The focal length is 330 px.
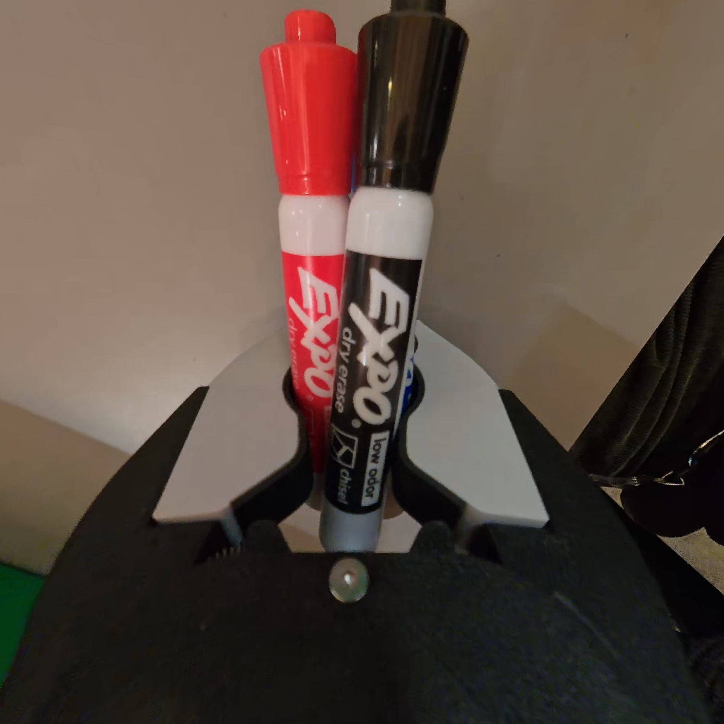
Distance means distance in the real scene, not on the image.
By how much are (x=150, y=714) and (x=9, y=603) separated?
0.641 ft

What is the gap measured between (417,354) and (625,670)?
7.9 cm

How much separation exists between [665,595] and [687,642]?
4.70 inches

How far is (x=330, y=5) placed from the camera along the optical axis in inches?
4.32

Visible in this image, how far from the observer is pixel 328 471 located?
0.295ft

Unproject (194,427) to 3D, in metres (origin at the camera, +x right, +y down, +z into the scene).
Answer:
(-0.041, 0.016, 0.081)

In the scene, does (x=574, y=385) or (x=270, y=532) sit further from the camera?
(x=574, y=385)

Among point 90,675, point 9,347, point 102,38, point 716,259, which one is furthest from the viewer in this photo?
point 716,259

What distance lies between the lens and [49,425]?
0.149m

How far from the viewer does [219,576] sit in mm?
51

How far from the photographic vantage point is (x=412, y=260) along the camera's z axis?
0.064 meters

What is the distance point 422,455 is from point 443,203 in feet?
0.347

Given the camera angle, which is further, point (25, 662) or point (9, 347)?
point (9, 347)

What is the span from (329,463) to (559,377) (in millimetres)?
131

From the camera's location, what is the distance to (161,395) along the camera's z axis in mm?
149

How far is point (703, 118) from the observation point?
5.19 inches

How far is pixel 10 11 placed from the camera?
102 mm

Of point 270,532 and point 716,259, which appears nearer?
point 270,532

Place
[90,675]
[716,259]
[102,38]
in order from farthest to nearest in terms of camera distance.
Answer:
[716,259] → [102,38] → [90,675]

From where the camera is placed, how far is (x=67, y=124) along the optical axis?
0.114 metres

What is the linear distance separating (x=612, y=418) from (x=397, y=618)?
271 millimetres

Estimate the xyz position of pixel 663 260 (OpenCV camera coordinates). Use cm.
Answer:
(13.5, -4.6, 15.0)

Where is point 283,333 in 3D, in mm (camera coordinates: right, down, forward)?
(-28, -10, 119)
